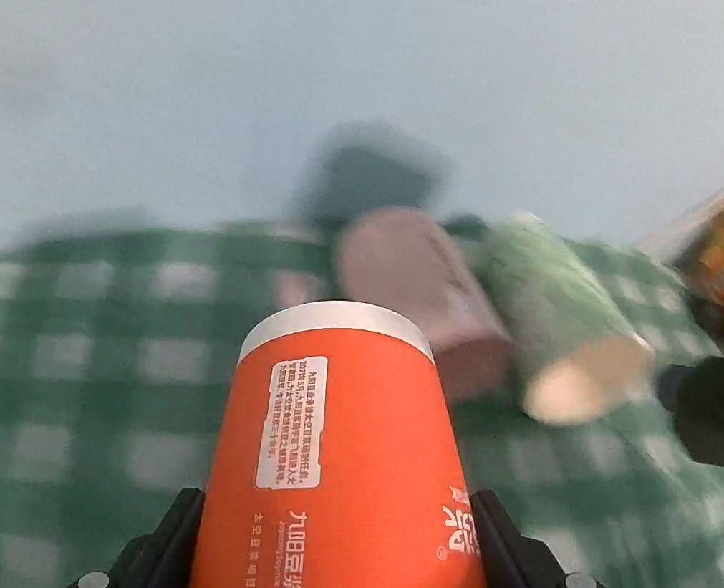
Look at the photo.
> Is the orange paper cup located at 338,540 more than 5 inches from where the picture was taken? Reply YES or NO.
NO
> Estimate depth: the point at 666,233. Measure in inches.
17.1 inches
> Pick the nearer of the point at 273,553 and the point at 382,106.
The point at 273,553
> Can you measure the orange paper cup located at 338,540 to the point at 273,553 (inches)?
0.5 inches
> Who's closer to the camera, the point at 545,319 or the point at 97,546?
The point at 97,546
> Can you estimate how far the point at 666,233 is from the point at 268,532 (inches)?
21.3 inches
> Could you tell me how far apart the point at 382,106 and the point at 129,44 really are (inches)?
6.2 inches
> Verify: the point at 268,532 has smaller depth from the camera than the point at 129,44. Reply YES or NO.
YES
